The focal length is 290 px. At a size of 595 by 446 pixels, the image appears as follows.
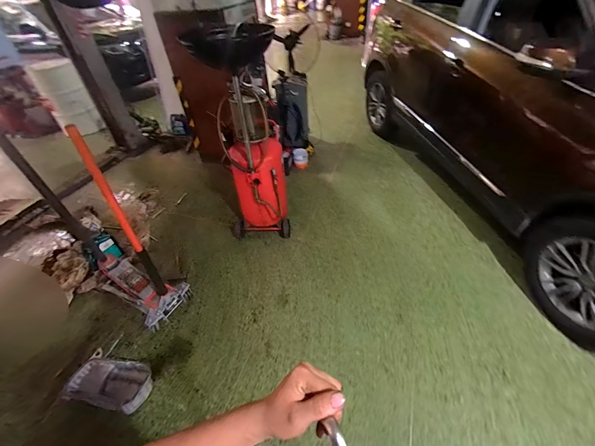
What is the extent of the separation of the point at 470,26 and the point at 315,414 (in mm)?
2402

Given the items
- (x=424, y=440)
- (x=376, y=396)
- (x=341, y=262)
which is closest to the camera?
(x=424, y=440)

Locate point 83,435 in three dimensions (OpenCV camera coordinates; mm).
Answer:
(-996, 986, 1336)

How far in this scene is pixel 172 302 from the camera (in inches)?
63.85

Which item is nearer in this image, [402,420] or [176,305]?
[402,420]

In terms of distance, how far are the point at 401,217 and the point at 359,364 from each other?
120.5cm

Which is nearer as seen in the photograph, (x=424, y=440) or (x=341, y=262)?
(x=424, y=440)

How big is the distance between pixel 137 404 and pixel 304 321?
0.876 meters

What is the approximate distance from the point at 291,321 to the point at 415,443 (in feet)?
2.541

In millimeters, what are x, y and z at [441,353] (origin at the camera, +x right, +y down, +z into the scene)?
(745, 679, 1491)

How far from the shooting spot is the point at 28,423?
131.3 centimetres

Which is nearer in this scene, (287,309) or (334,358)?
(334,358)

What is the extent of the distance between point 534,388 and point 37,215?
3.166 meters

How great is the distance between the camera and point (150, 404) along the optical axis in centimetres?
136.2

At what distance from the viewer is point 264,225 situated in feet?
6.812

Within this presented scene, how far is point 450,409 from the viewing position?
1.322 meters

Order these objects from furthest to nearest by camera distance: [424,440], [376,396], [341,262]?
[341,262]
[376,396]
[424,440]

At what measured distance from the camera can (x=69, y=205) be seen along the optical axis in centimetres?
215.9

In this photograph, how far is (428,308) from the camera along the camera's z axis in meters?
1.667

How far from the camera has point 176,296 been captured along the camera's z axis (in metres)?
1.641

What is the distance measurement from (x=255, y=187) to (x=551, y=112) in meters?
2.108

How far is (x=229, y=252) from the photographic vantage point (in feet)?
6.606

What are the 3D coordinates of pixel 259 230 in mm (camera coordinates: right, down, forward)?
(-279, 53, 2084)
